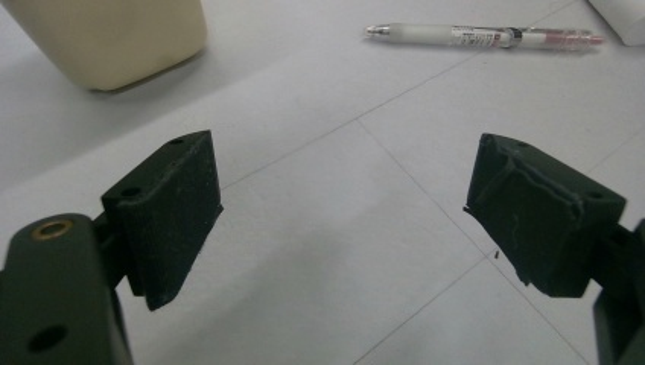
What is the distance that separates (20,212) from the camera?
0.494ft

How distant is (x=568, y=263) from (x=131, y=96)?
21.1 cm

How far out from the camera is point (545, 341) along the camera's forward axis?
12.5 centimetres

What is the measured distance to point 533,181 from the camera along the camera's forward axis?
0.073 metres

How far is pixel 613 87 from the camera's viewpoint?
19.4 centimetres

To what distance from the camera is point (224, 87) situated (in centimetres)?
19.2

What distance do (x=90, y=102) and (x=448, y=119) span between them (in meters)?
0.200

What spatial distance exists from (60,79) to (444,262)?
23.4cm

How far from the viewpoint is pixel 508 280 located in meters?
0.137

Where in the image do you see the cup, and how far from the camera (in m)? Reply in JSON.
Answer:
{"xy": [114, 38], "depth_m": 0.160}

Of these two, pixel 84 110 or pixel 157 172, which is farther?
pixel 84 110

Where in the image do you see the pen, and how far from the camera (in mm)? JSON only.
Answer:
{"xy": [482, 37], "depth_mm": 208}

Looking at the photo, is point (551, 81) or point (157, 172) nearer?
point (157, 172)

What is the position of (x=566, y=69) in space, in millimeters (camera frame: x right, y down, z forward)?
(150, -70, 201)

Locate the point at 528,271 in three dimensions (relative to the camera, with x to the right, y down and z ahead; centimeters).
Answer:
(4.8, 2.0, 7.6)

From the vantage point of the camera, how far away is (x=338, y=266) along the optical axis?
0.140m

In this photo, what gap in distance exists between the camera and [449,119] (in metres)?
0.180

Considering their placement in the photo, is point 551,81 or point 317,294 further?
point 551,81

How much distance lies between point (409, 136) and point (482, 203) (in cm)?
8.9
